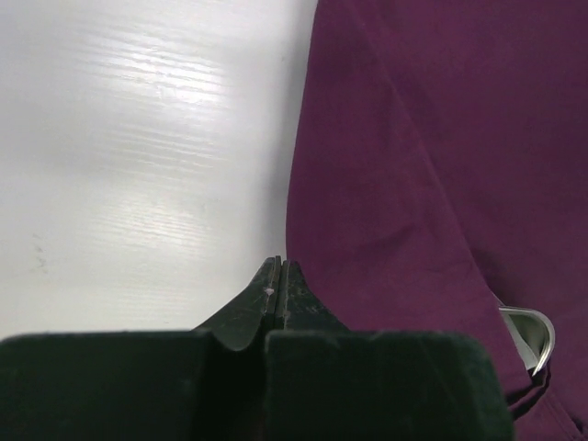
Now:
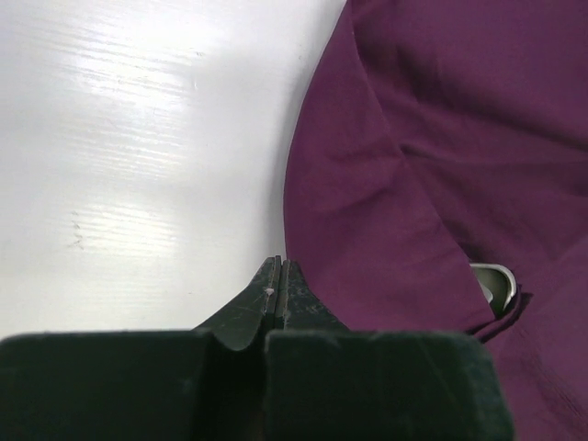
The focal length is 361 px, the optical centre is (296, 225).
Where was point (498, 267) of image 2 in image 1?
[534, 314]
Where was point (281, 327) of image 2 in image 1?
on the gripper
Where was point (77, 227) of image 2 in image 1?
[39, 250]
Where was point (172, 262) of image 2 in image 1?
[145, 290]
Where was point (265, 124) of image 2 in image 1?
[246, 137]
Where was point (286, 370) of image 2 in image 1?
on the gripper
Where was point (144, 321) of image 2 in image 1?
hidden
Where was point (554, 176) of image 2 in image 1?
out of view
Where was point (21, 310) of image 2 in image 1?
out of view
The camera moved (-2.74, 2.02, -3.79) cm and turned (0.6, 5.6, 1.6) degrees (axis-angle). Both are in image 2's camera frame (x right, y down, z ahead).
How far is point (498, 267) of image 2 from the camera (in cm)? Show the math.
In image 1: (534, 314)
Lens distortion: small
Corrected for the turn = (534, 314) rotated by (-0.6, -5.6, -1.6) degrees = (489, 307)
Shift in y = 307 − 267 = 40 px
Pixels from centre = 307 − 225 = 82 px
Depth = (focal length × move down − pixels from centre × move ahead) ÷ shift = (361 × 2.02 − 82 × (-3.79)) ÷ 40 = (729.22 − (-310.78)) ÷ 40 = 1040 ÷ 40 = 26.0 cm
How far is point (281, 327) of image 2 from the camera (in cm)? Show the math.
In image 1: it moves with the camera, so can't triangulate
Depth by eye ≈ 7.8 cm
